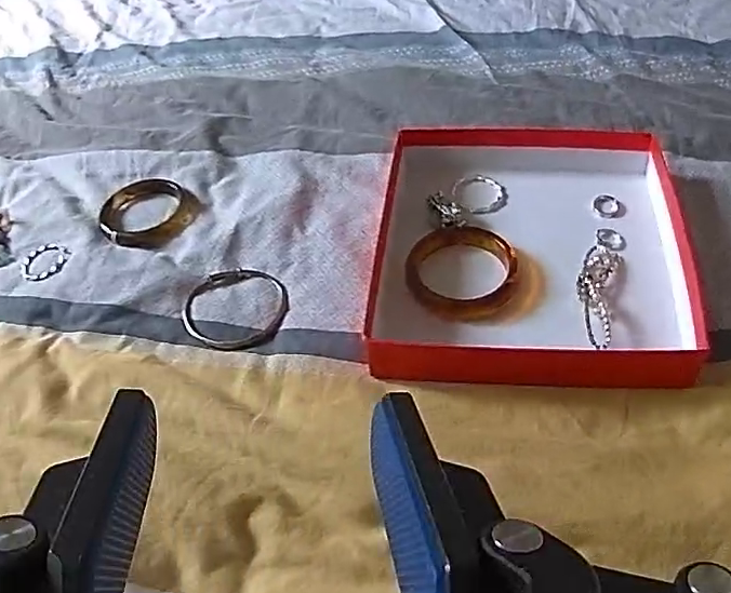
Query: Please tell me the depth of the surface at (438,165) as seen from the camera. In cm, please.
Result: 52.0 centimetres
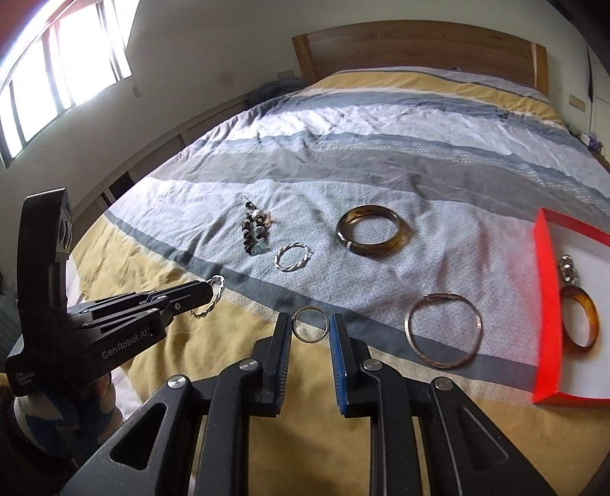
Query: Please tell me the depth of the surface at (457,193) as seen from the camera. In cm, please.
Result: 26.7 centimetres
